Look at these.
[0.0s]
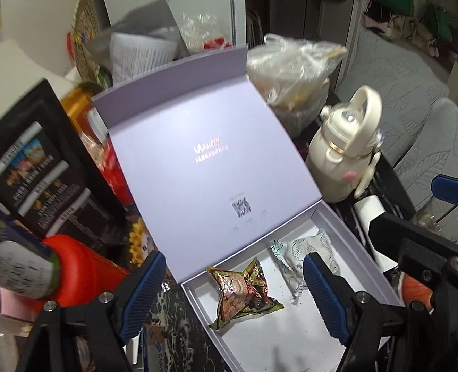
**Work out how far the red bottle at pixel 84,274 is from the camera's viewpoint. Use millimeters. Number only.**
157

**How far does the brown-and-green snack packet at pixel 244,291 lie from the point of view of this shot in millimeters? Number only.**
221

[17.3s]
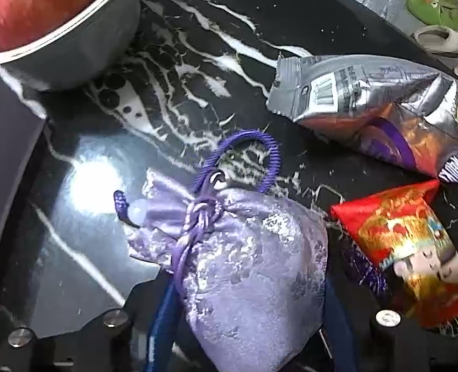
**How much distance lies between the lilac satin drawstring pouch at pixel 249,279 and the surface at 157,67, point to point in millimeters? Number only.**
122

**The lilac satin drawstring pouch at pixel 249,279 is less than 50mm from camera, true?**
no

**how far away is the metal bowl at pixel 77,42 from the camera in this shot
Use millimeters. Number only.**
116

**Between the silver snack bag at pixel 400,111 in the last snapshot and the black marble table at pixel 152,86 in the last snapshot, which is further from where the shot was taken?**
black marble table

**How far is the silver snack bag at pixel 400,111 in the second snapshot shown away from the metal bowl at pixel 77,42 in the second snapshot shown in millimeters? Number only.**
135

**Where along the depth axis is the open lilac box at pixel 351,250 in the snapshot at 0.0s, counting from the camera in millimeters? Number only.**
258

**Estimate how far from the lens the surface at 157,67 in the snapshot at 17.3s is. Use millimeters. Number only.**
162

